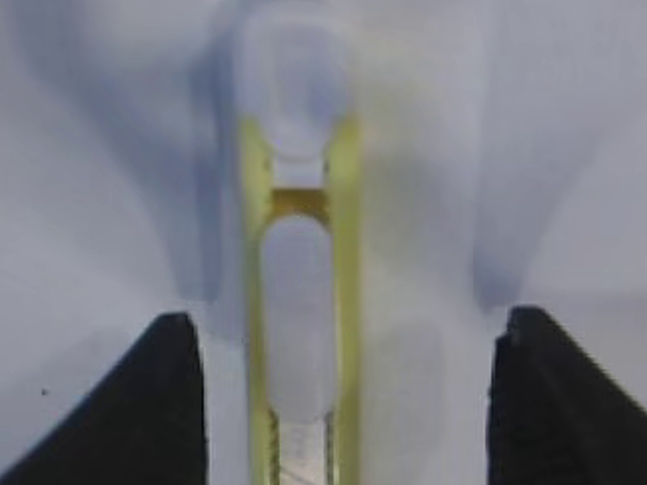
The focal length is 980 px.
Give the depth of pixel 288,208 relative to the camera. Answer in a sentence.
That's 0.118 m.
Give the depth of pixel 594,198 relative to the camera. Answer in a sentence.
That's 0.128 m.
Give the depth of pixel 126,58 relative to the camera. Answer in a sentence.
That's 0.124 m.
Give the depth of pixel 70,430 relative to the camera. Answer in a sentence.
That's 0.092 m.
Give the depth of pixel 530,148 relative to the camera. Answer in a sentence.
That's 0.126 m.
